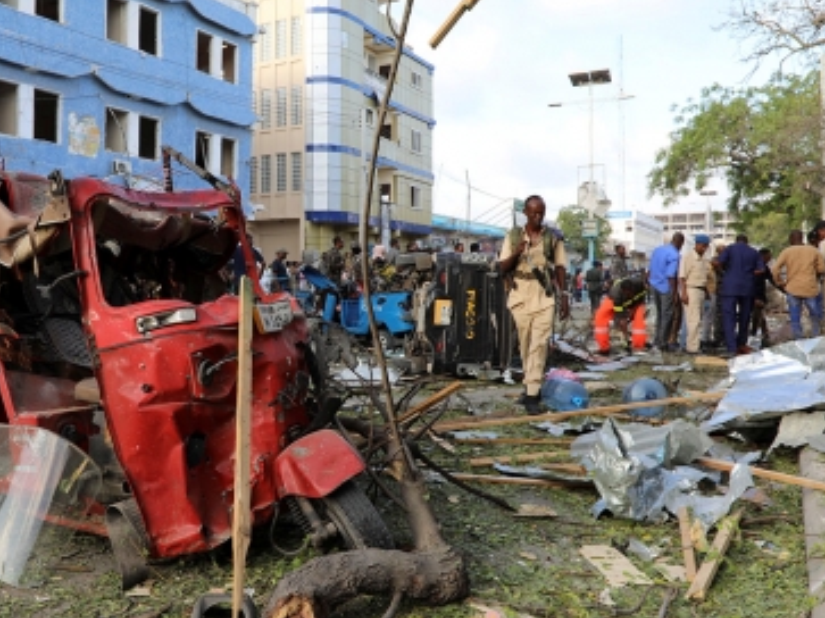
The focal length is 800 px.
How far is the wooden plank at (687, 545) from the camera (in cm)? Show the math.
Edges: (682, 507), (692, 580)
True span: about 35.2 cm
Span in the image = sqrt((692 - 682)^2 + (580 - 507)^2) = 74 px
Distance from the camera = focal length * true span / span in the image = 800 * 35.2 / 74 = 380.5 cm
